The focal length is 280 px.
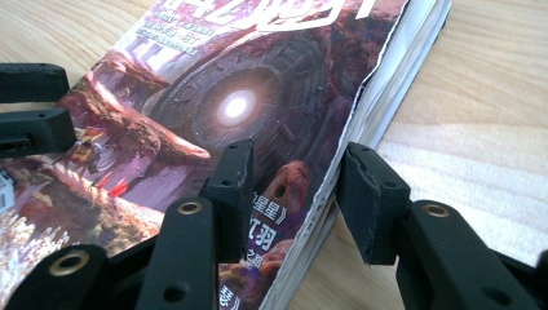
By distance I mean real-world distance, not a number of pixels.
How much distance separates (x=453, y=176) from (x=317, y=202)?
0.067 m

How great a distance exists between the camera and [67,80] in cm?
19.5

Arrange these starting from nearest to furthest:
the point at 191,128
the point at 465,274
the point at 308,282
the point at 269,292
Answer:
1. the point at 465,274
2. the point at 269,292
3. the point at 308,282
4. the point at 191,128

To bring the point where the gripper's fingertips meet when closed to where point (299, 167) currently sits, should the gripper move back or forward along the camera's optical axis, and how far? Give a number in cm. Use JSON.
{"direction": "back", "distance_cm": 1.9}

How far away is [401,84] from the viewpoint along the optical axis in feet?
0.404

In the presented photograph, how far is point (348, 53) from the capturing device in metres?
0.100

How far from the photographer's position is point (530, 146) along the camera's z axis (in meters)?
0.114

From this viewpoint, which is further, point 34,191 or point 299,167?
point 34,191

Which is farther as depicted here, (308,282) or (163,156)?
(163,156)

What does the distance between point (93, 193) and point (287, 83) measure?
0.363 feet

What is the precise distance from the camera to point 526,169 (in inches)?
4.36

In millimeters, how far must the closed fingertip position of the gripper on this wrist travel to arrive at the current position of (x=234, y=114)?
39

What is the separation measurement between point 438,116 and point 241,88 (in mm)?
92

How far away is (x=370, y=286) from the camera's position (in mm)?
105

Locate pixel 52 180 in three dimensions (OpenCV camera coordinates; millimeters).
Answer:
(-119, 14, 150)

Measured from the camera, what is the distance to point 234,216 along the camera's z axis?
0.234 feet

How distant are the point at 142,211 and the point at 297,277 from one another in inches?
2.67

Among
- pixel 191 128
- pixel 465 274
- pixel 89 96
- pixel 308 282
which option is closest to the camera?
pixel 465 274

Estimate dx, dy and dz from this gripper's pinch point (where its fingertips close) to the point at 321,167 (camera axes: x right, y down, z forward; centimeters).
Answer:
(0.6, -0.3, -2.3)

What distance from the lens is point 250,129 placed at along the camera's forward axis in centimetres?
11.5

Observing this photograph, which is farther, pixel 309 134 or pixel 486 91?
pixel 486 91

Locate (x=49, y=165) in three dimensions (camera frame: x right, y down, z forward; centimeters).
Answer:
(-12.5, 0.6, 15.5)

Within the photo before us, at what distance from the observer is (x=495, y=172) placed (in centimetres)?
11.3

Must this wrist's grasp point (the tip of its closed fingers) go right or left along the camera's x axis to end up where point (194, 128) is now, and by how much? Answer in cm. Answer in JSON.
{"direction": "left", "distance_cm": 4.7}

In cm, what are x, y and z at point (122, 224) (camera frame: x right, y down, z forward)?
(-6.3, 2.9, 11.7)

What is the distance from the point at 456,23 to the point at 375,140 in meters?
0.087
